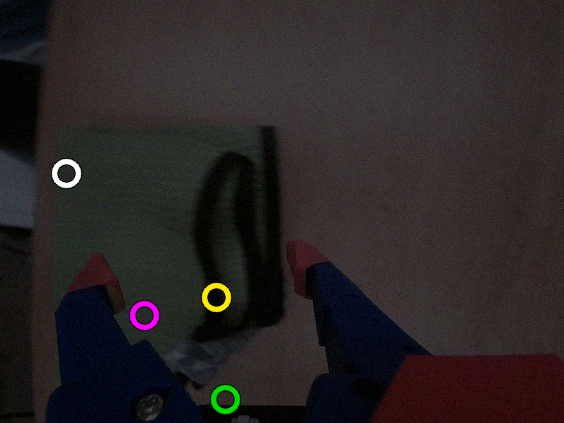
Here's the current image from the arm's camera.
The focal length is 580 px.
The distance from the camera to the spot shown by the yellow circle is 34.7 cm.
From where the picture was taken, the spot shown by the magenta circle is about 33.7 cm away.
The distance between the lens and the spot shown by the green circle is 36.4 cm.
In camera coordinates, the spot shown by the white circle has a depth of 33.6 cm.
